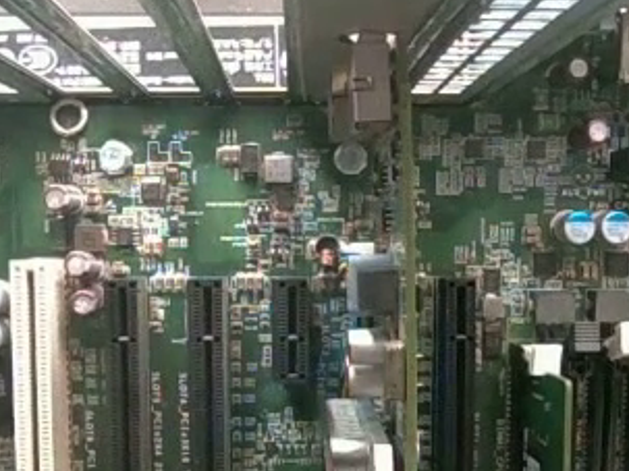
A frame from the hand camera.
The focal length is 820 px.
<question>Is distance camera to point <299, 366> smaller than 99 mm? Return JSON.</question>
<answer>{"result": false}</answer>
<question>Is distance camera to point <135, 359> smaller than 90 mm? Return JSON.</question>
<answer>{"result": false}</answer>
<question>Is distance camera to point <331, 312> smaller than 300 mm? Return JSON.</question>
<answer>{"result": true}</answer>
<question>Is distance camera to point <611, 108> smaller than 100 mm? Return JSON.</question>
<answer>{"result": false}</answer>
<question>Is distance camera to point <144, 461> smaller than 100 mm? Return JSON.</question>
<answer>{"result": false}</answer>
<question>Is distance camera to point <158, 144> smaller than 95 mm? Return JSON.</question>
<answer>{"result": false}</answer>
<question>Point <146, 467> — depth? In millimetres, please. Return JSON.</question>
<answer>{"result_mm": 204}</answer>
